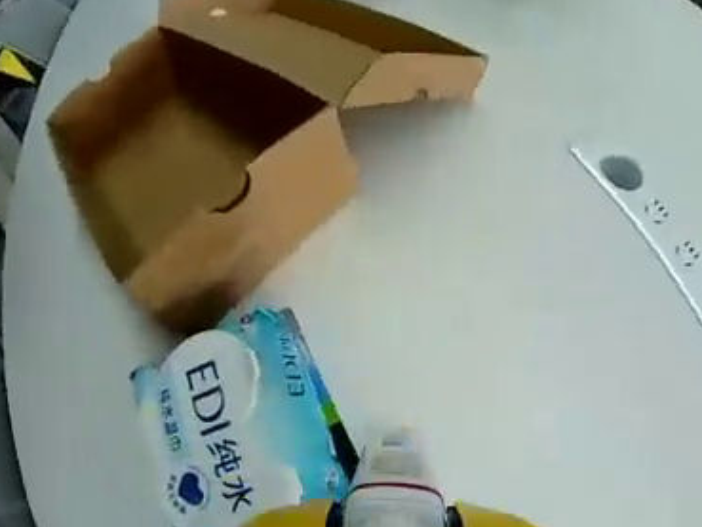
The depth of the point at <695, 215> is 0.245 metres.
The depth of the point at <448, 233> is 0.268 metres.
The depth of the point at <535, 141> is 0.296 metres.
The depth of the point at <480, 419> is 0.210 metres.
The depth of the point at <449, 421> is 0.213 metres.
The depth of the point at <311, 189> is 0.248 metres.
